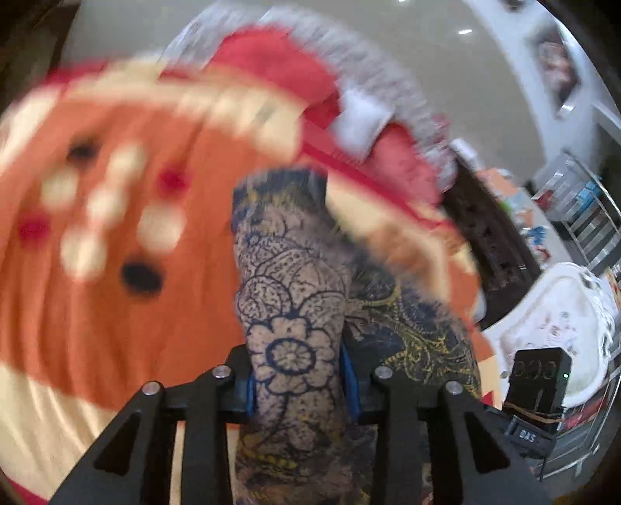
Q: depth of the small dark paisley garment at 295,295
(in cm) Use a full sentence.
A: The camera is 10.2 cm from the small dark paisley garment at 295,295.
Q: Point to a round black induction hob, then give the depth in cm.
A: I'd need a view that shows the round black induction hob, and this one doesn't.
Q: distance from camera to the surface at 274,143 (cm)? Tell me briefly.
A: The surface at 274,143 sits about 24.5 cm away.
